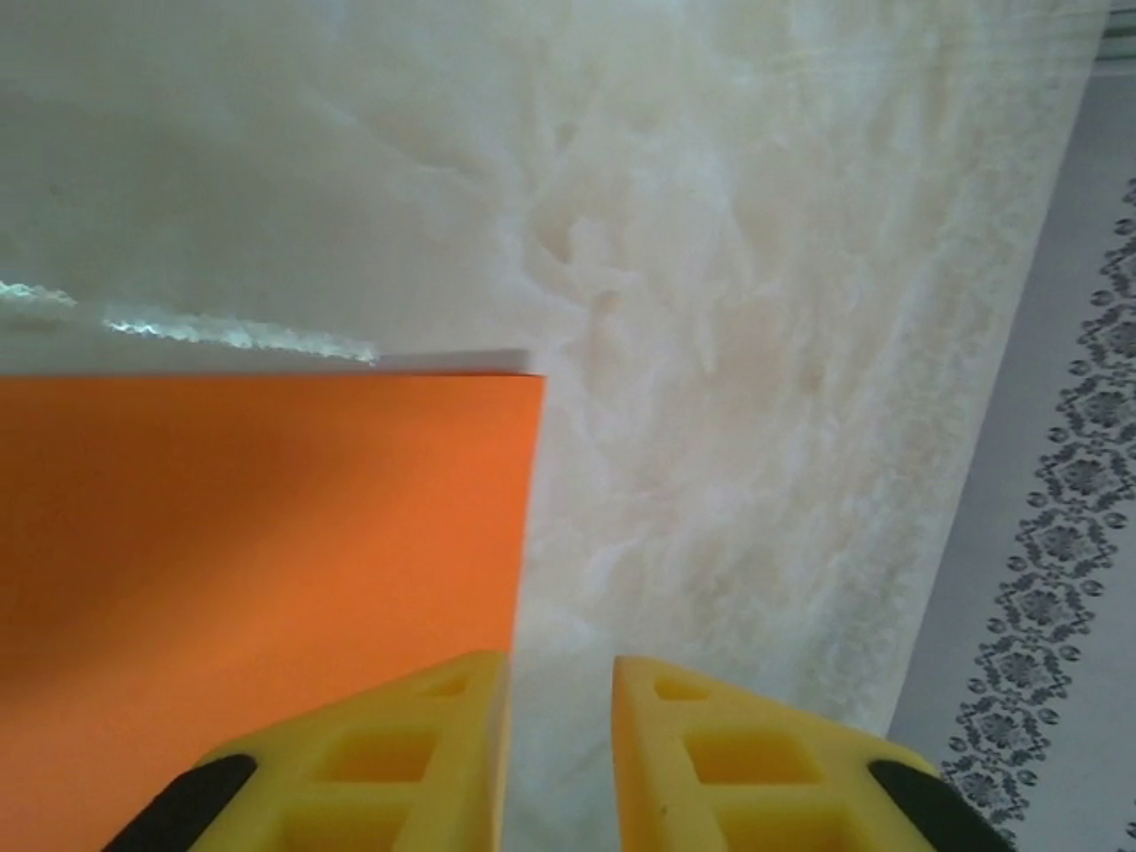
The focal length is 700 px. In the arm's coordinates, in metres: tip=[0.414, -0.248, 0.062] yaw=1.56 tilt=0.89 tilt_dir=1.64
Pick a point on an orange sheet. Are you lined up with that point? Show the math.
Orange sheet: at (235, 551)
Spot straight below the gripper: (367, 572)
Offset right in the picture ≈ -0.020 m
Offset up in the picture ≈ 0.014 m
Picture right, in the arm's axes = (cos(yaw), sin(yaw)) = (cos(1.56), sin(1.56)) = (0.011, 1.000)
Picture up, in the arm's axes = (-sin(yaw), cos(yaw)) = (-1.000, 0.011)
Move = offset right * picture right + offset up * picture up = -0.020 * (0.011, 1.000) + 0.014 * (-1.000, 0.011) = (-0.014, -0.020) m
Goal = tip + move = (0.414, -0.248) + (-0.014, -0.020) = (0.400, -0.268) m
Length of the move = sqrt((-0.014)^2 + (-0.020)^2) = 0.024 m
Lined up (within 0.02 m)? 0.024 >= 0.02, so no
